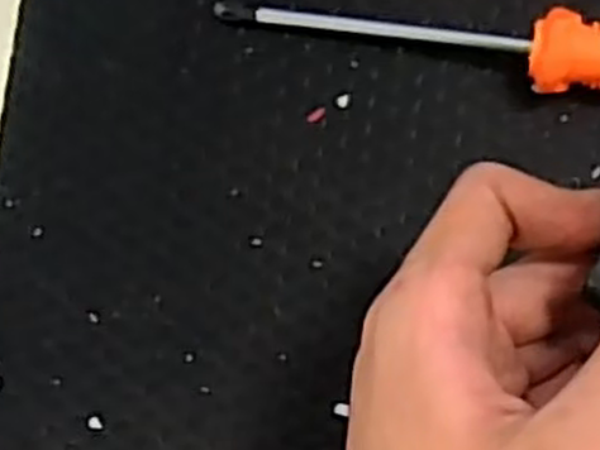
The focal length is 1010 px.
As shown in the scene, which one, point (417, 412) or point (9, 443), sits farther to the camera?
point (9, 443)

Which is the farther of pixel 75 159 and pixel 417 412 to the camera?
pixel 75 159

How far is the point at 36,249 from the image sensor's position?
0.324 metres

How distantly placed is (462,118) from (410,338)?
12.3 cm

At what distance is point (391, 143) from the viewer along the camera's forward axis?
1.028 ft

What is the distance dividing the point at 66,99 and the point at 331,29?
0.085 m

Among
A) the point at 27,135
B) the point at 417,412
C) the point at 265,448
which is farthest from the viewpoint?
the point at 27,135

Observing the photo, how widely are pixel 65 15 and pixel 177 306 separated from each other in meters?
0.100

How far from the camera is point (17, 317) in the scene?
0.321 metres

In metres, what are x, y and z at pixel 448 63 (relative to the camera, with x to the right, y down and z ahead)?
(0.047, -0.050, 0.317)

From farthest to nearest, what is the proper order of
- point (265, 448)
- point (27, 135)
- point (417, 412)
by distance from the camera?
point (27, 135), point (265, 448), point (417, 412)

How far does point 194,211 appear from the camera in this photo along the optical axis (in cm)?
31.3

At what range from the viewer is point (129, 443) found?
12.12 inches

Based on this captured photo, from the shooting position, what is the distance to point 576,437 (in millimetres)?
176

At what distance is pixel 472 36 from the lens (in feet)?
1.041

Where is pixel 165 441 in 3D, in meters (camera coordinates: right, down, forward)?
(-0.041, 0.066, 0.306)

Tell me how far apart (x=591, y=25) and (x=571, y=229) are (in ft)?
0.294

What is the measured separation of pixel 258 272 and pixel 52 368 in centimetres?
6.9

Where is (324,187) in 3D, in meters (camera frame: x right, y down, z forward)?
(0.008, -0.011, 0.312)

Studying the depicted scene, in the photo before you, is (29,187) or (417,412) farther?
(29,187)

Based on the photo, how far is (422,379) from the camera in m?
0.201

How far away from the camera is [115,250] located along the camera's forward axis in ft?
1.035
